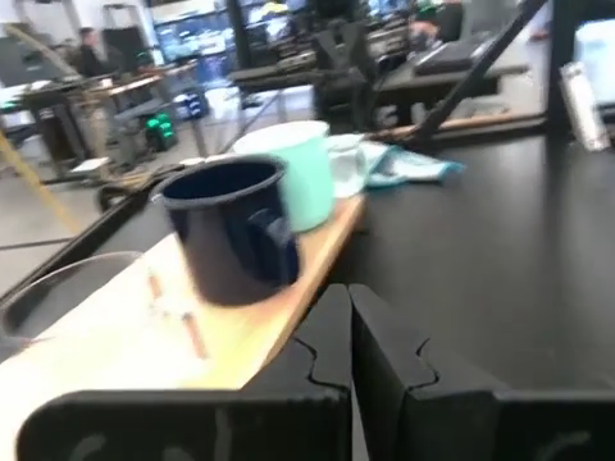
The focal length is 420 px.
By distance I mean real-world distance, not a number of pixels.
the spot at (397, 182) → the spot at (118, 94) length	170 inches.
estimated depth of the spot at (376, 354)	3 inches.
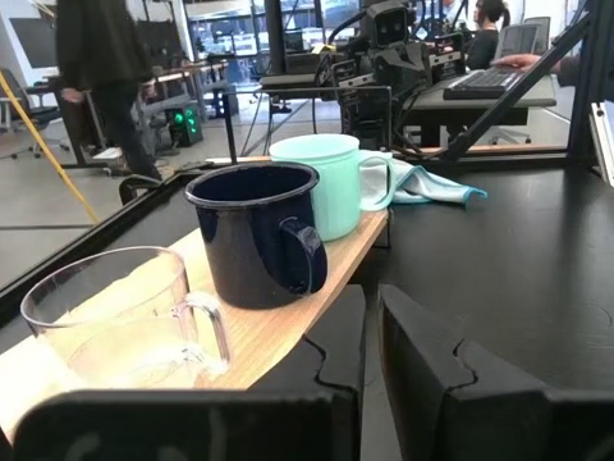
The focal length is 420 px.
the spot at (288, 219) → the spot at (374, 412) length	6 inches.
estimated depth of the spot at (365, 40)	23 inches.
